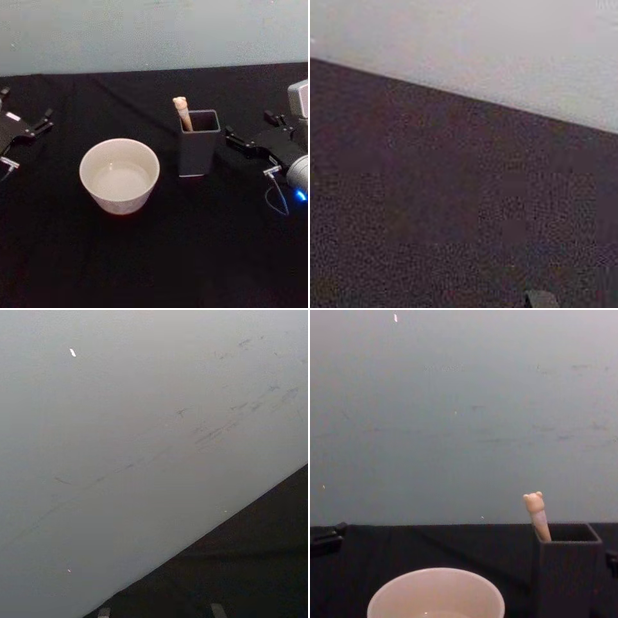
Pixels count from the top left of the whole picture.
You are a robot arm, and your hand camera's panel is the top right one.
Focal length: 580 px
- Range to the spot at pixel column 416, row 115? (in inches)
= 16.3
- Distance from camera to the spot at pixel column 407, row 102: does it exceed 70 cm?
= no
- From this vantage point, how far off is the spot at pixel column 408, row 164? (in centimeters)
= 37.0
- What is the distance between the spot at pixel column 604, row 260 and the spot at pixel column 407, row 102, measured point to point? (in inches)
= 6.9
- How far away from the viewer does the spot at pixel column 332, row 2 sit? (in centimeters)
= 43.2
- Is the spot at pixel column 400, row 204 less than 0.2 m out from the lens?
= no
